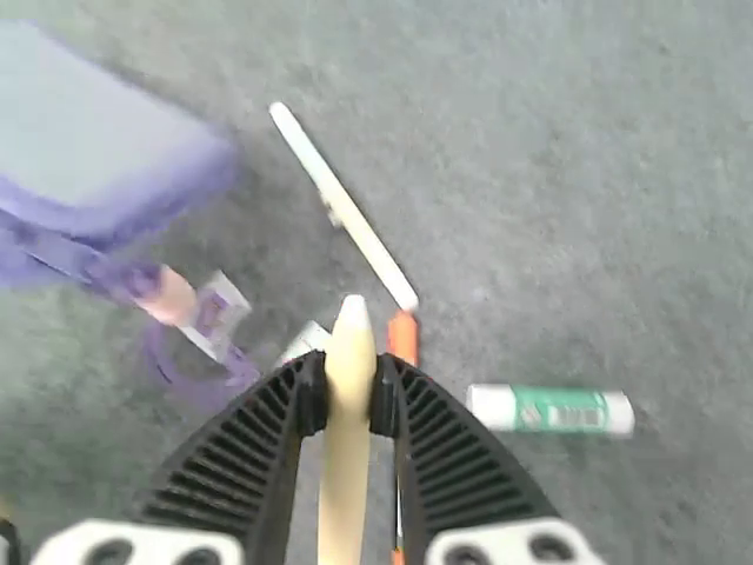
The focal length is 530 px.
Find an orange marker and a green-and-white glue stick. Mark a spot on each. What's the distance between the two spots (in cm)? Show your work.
Orange marker: pixel (402, 334), depth ≈ 28.5 cm
Green-and-white glue stick: pixel (552, 410), depth ≈ 26.8 cm
Offset across the image ≈ 8.3 cm
Depth offset = 28.5 − 26.8 = 1.7 cm
Straight-line distance = √(offset across the image² + depth offset²) = √(8.3² + 1.7²) = 8.5 cm
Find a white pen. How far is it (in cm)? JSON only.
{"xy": [342, 217], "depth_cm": 30.8}
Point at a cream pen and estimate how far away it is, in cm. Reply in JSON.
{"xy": [350, 334], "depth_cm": 12.6}
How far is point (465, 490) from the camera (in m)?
0.089
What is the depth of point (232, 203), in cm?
31.4
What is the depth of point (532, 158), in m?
0.329
